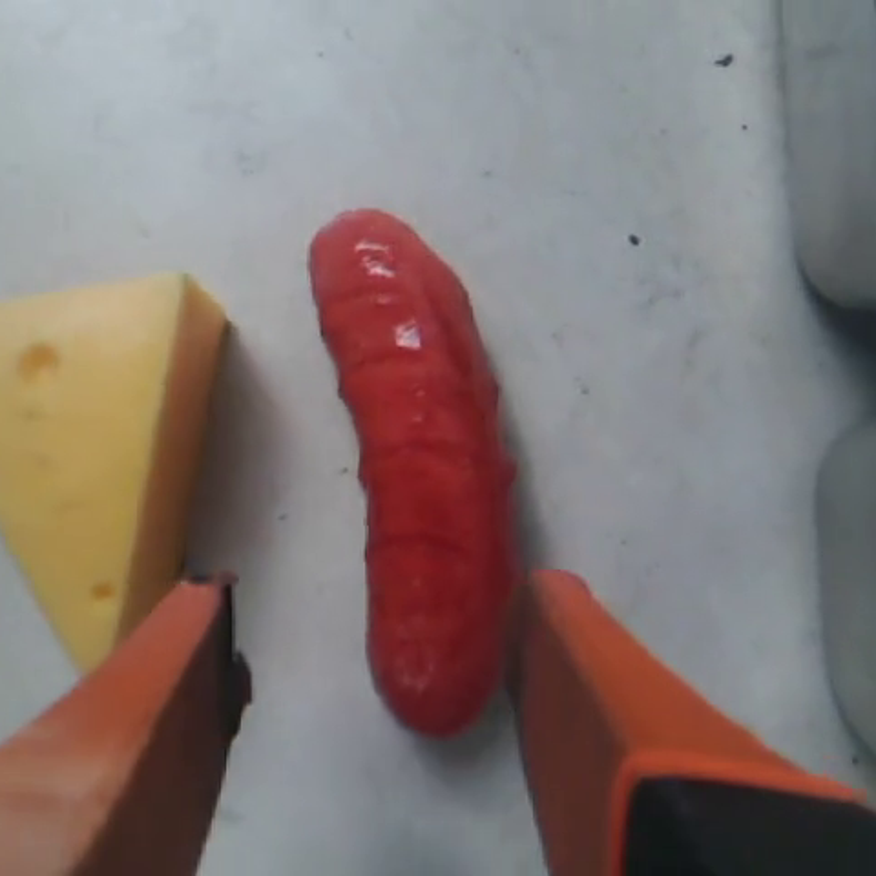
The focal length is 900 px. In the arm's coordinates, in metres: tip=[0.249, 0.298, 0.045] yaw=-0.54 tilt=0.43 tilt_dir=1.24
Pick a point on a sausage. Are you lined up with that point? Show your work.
Sausage: at (413, 493)
Spot straight below the gripper: (392, 601)
Error right in the picture ≈ 0.003 m
Error up in the picture ≈ 0.018 m
Picture right, in the arm's axes = (cos(yaw), sin(yaw)) = (cos(-0.54), sin(-0.54)) = (0.858, -0.514)
Picture up, in the arm's axes = (-sin(yaw), cos(yaw)) = (0.514, 0.858)
Move = error right × picture right + error up × picture up = 0.003 × (0.858, -0.514) + 0.018 × (0.514, 0.858) = (0.012, 0.014) m
Target = tip + move = (0.249, 0.298) + (0.012, 0.014) = (0.261, 0.312) m
Distance to move = √(0.012² + 0.014²) = 0.018 m
Lined up (within 0.02 m)? 0.018 < 0.02, so yes
